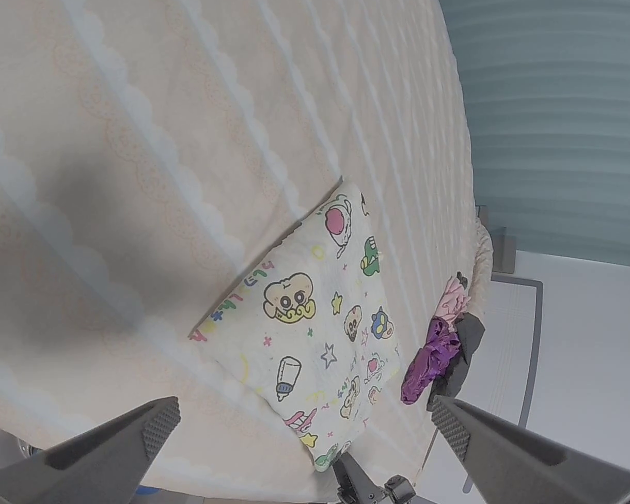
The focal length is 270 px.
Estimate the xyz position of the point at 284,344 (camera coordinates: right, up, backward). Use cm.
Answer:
(-2.3, -6.9, -19.3)

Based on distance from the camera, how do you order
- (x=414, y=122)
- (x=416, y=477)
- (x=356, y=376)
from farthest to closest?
1. (x=416, y=477)
2. (x=414, y=122)
3. (x=356, y=376)

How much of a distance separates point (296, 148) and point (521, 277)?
1.944 m

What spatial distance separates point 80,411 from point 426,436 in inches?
54.42

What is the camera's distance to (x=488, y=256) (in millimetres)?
1363

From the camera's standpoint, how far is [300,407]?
0.210 meters

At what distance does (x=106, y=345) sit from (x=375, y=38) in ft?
1.625

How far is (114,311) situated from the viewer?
0.413 ft

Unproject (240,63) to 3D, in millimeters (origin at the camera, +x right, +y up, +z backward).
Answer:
(-56, 147, -181)

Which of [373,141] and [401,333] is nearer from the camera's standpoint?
[373,141]

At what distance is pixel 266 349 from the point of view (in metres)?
0.180

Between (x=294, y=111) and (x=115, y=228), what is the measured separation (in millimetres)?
181

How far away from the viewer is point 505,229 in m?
1.744

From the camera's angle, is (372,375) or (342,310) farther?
(372,375)

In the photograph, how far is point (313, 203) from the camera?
0.260 metres

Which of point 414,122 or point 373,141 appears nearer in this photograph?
point 373,141

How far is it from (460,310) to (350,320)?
2.178ft

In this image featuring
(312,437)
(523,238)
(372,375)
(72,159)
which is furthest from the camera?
(523,238)

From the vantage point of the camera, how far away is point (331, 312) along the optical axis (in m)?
0.237

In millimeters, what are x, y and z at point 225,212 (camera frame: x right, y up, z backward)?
(-63, 29, -184)

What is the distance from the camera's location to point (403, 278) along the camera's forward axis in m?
0.482

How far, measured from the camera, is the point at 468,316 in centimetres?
73.9

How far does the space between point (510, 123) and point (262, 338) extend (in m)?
1.647
